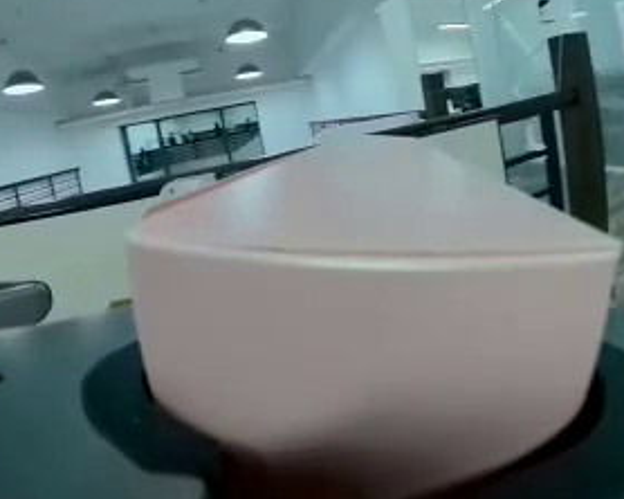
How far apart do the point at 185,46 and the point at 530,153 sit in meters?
6.921

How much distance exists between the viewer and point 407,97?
334.3 cm

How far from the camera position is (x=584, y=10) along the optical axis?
79.39 inches

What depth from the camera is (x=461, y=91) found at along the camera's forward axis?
11.925 ft

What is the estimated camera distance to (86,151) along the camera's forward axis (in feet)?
21.004

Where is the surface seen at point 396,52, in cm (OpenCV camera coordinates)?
(88.4, -208.7, 314.6)

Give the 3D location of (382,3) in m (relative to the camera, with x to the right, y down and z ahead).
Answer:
(0.652, -2.411, 2.704)

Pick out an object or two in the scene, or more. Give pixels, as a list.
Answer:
- folder (366, 304)

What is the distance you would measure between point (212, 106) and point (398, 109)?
4434 millimetres

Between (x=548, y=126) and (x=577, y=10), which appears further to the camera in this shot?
(x=577, y=10)

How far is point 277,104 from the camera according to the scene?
667.5 centimetres

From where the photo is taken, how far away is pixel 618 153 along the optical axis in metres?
2.491

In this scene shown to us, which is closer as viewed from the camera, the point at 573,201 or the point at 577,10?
the point at 573,201

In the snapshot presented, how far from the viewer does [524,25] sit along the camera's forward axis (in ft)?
9.224

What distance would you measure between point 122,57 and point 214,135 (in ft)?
8.179

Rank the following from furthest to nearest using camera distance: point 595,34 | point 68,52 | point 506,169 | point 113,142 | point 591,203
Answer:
point 113,142 > point 68,52 > point 595,34 > point 591,203 > point 506,169

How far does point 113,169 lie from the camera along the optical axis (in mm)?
6646

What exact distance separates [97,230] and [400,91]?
10.881ft
